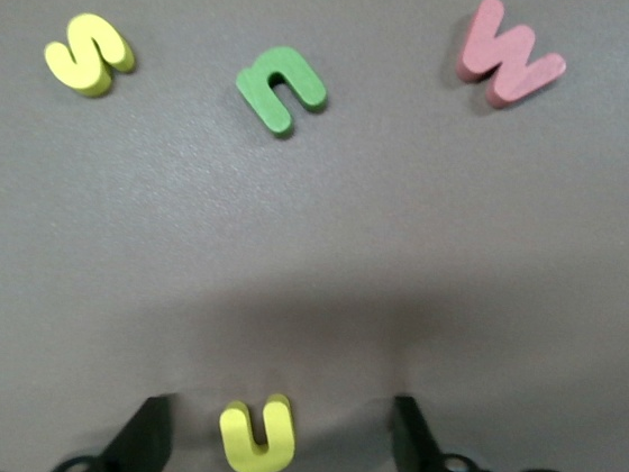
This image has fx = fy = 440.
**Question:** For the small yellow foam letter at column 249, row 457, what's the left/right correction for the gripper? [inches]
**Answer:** For the fingers to line up with the small yellow foam letter at column 249, row 457, the hand should shift 0.4 in to the left.

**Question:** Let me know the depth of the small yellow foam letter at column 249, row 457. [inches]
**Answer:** Looking through the camera, the small yellow foam letter at column 249, row 457 is about 5.7 in away.

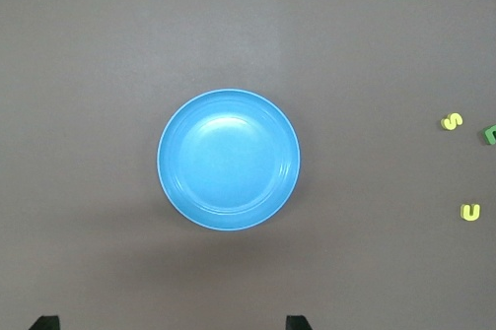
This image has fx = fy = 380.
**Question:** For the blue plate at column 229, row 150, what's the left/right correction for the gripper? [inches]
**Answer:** For the fingers to line up with the blue plate, the hand should shift 2.1 in to the right.

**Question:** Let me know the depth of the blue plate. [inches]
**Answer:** Looking through the camera, the blue plate is about 21.4 in away.

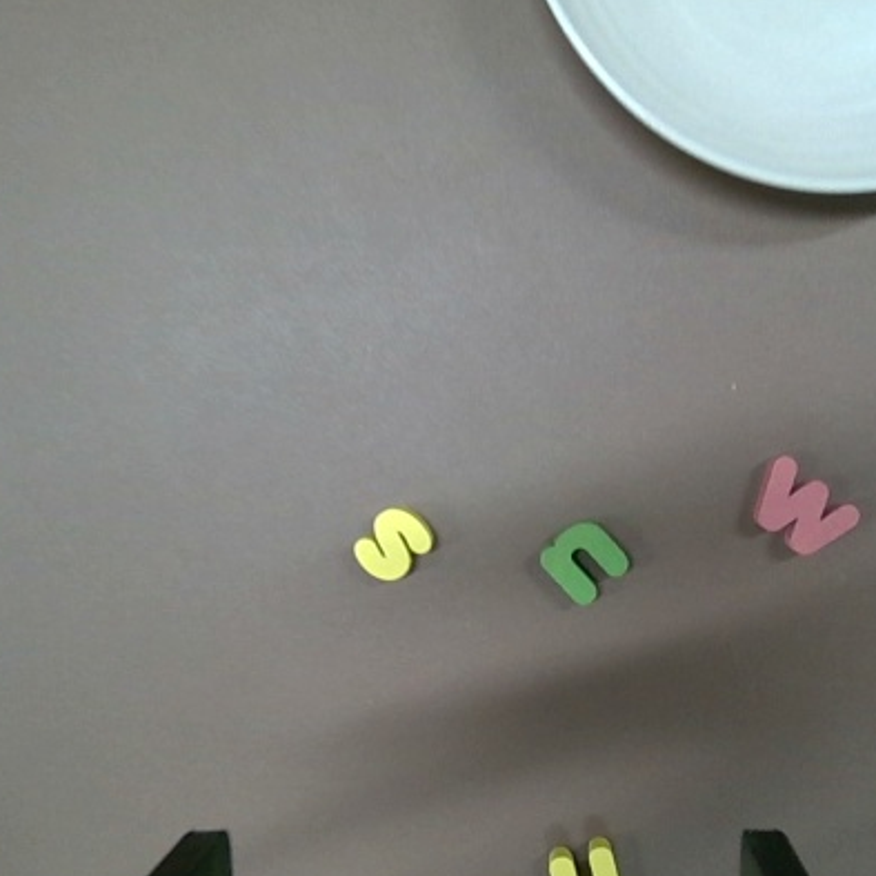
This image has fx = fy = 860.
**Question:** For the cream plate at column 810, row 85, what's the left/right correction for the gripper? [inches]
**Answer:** For the fingers to line up with the cream plate, the hand should shift 3.7 in to the right.

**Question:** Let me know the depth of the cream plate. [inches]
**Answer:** Looking through the camera, the cream plate is about 10.7 in away.

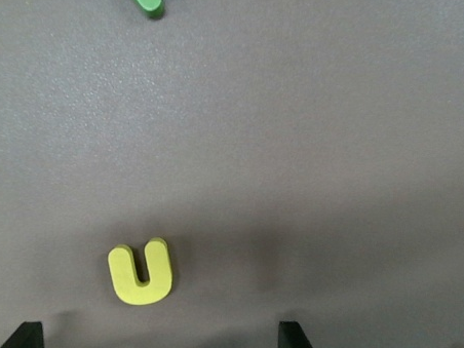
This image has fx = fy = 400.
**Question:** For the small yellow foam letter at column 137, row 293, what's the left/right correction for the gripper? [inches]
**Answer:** For the fingers to line up with the small yellow foam letter at column 137, row 293, the hand should shift 0.4 in to the left.

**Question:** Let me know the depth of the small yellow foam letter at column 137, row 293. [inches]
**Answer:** Looking through the camera, the small yellow foam letter at column 137, row 293 is about 6.1 in away.

